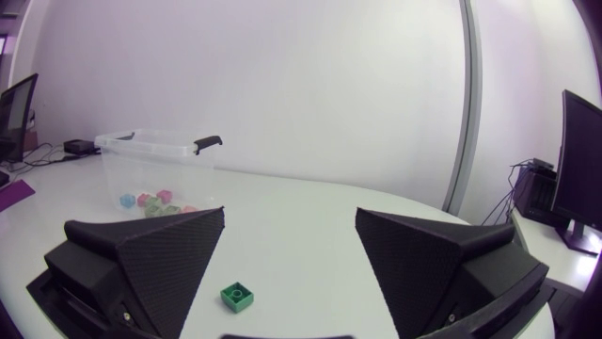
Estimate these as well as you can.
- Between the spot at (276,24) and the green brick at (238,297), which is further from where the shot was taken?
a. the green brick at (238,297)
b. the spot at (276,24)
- b
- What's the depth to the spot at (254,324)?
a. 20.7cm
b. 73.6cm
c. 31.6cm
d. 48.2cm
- a
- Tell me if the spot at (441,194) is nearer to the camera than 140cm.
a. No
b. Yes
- b
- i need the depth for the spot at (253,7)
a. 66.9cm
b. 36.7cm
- a
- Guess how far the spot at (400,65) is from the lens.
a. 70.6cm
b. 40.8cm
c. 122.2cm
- a
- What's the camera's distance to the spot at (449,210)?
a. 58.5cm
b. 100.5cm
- a
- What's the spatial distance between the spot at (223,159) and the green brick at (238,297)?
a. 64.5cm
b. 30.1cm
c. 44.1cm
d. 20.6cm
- a
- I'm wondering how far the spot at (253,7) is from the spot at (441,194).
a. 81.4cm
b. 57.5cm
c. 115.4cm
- c
